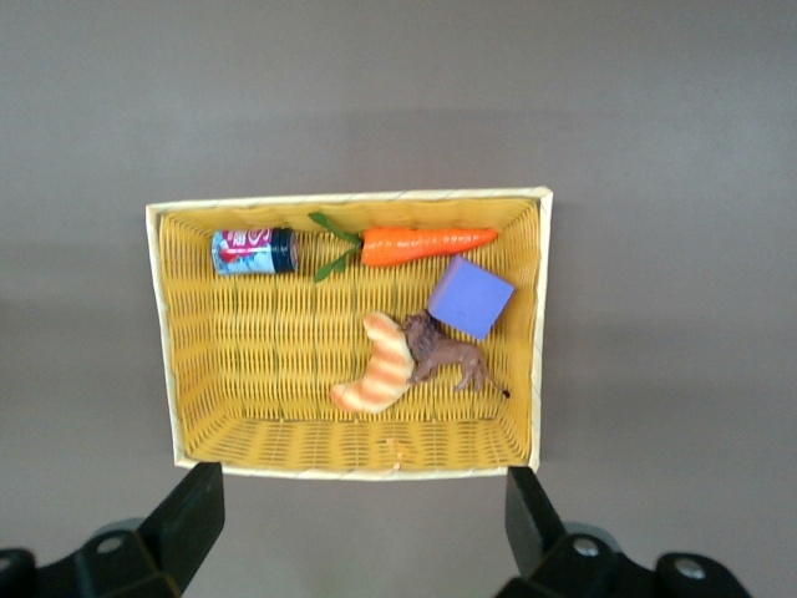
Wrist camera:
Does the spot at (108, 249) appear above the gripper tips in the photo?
Yes.
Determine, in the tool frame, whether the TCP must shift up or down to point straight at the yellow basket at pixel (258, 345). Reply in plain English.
Move down.
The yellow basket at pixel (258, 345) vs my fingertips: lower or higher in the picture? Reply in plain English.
The yellow basket at pixel (258, 345) is higher in the picture.
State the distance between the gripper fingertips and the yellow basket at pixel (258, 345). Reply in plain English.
412 millimetres away.
